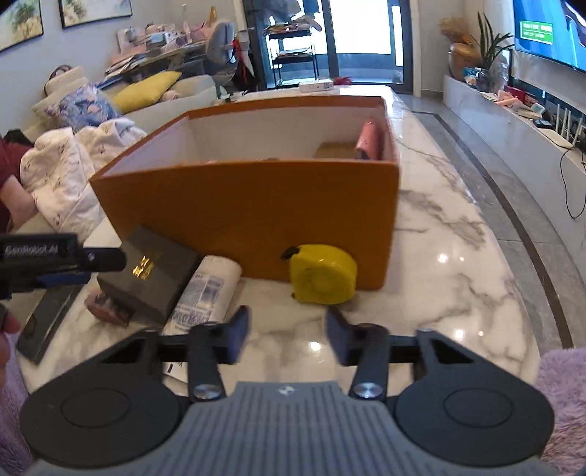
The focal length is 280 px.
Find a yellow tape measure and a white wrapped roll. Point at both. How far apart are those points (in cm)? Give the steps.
Yellow tape measure: at (322, 275), depth ~ 19.8 cm
White wrapped roll: at (205, 289), depth ~ 22.3 cm
Gap in the image plane ~ 9.6 cm
Depth gap = 22.3 - 19.8 = 2.5 cm
Total distance = sqrt(gap in the image plane**2 + depth gap**2) = sqrt(9.6**2 + 2.5**2) = 9.9 cm
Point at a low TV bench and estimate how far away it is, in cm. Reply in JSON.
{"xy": [497, 125], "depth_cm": 118.0}
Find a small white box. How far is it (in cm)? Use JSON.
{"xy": [314, 85], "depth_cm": 86.3}
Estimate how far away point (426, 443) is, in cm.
3.7
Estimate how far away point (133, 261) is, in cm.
22.2
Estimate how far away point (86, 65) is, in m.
1.26
